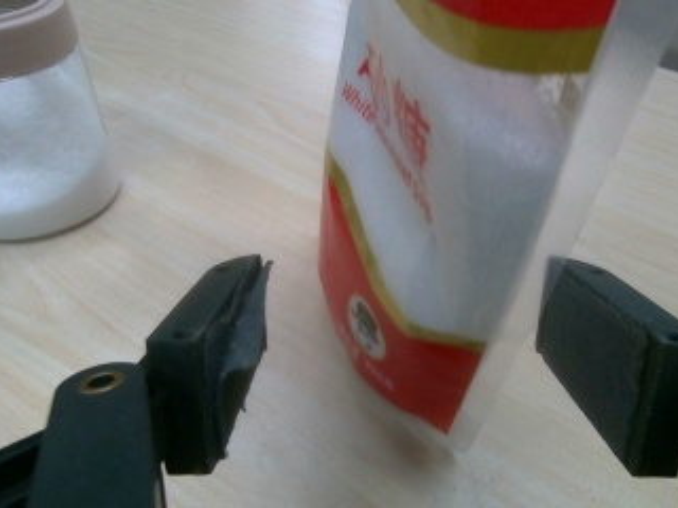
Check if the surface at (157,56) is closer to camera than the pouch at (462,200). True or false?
False.
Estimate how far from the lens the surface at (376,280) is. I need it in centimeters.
13.5 cm.
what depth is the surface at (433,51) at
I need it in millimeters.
85 mm.
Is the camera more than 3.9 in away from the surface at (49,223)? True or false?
True.
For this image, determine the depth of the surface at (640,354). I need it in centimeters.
6.7 cm.
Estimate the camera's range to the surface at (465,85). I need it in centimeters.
8.1 cm.
